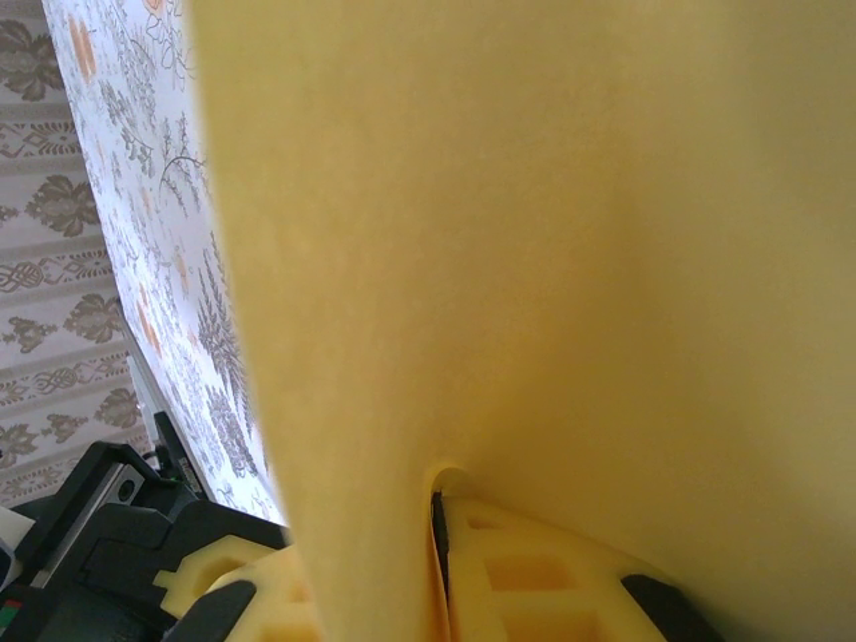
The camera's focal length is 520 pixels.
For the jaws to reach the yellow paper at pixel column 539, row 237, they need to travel 1.3 centimeters to the right, 5.2 centimeters up and 0.2 centimeters back.
